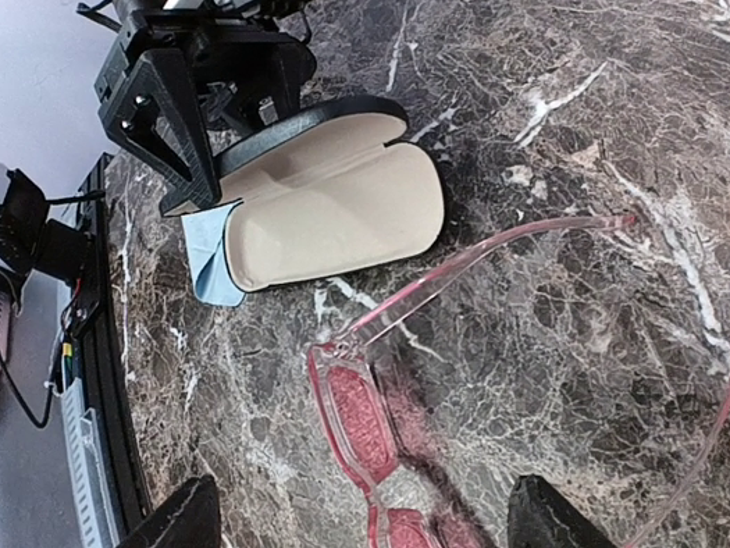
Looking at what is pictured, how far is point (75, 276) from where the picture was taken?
18.83 inches

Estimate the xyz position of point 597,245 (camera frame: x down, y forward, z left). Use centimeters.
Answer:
(-1.2, 19.3, -10.2)

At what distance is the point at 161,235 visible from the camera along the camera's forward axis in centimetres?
41.8

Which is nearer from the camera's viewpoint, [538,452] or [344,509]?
[538,452]

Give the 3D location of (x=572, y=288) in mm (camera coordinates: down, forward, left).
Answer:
(7, 194, -90)

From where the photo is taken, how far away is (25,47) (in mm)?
473

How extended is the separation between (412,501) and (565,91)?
0.220 meters

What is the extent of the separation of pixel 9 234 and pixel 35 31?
297 mm

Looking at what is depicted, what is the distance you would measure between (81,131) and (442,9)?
1.818ft

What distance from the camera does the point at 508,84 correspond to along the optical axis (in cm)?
25.1

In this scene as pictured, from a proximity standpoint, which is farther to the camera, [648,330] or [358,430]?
[358,430]

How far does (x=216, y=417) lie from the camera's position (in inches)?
11.49

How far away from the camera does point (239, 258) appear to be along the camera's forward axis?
300 millimetres

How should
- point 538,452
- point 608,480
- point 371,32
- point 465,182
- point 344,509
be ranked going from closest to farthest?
point 608,480 → point 538,452 → point 344,509 → point 465,182 → point 371,32

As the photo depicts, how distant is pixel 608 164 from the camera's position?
0.201 m

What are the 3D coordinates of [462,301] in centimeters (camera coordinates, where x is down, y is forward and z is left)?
(1.3, 22.3, -4.6)

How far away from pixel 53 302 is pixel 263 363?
1.441ft

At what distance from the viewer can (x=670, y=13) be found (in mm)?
201

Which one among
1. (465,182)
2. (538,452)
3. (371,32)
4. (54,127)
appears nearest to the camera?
(538,452)

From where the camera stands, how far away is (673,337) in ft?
0.529

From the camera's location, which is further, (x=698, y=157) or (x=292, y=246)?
(x=292, y=246)

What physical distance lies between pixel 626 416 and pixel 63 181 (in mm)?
770

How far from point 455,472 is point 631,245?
0.125 metres
